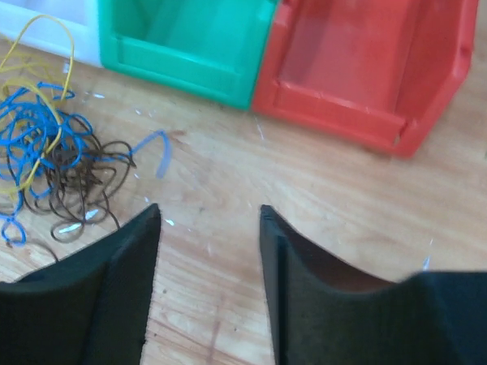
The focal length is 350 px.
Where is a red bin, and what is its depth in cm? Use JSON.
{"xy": [368, 54], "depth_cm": 29.4}
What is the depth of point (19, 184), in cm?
27.6
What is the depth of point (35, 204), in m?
0.276
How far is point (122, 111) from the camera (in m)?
0.293
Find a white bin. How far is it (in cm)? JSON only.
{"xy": [4, 0], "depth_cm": 29.8}
